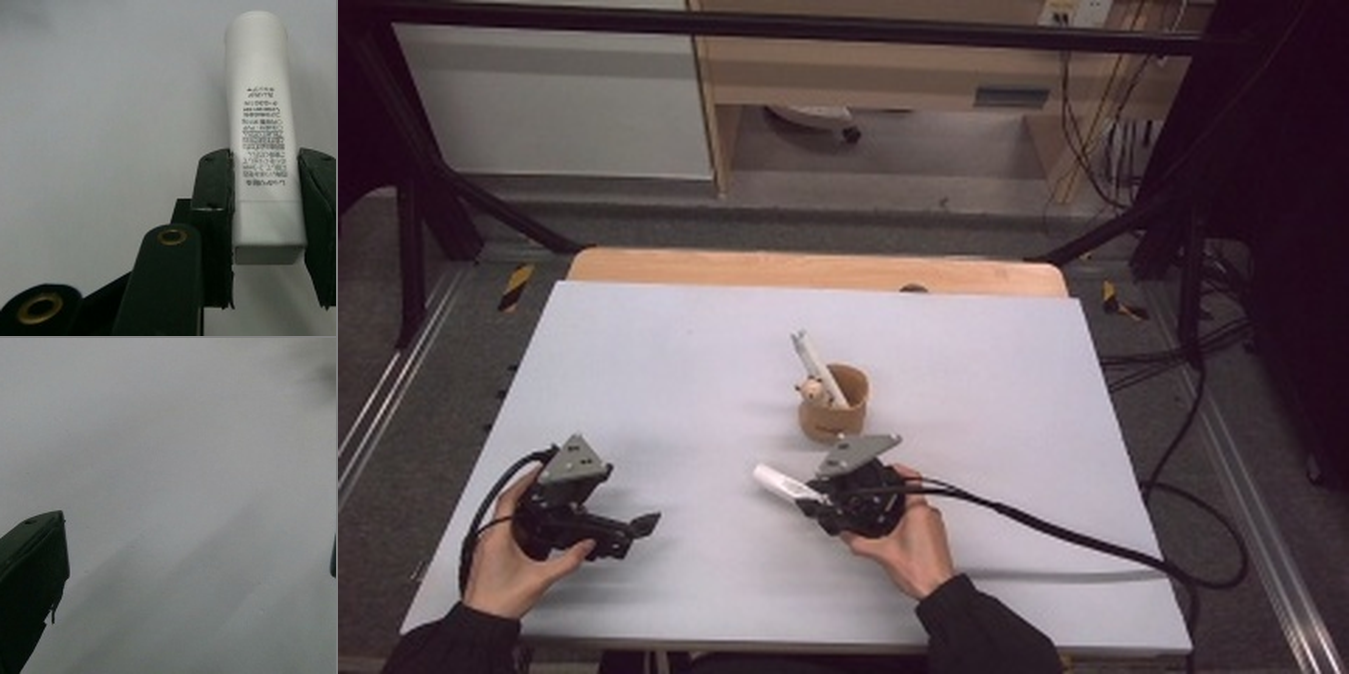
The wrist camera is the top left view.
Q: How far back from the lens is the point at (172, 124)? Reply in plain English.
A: The point at (172, 124) is at a depth of 15.8 cm.
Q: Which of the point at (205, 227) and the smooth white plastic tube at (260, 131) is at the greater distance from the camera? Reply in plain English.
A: Between the point at (205, 227) and the smooth white plastic tube at (260, 131), the greater distance from the camera belongs to the smooth white plastic tube at (260, 131).
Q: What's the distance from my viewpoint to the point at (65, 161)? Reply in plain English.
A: The depth of the point at (65, 161) is 16.0 cm.
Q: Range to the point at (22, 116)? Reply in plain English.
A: The point at (22, 116) has a depth from the camera of 17.5 cm.
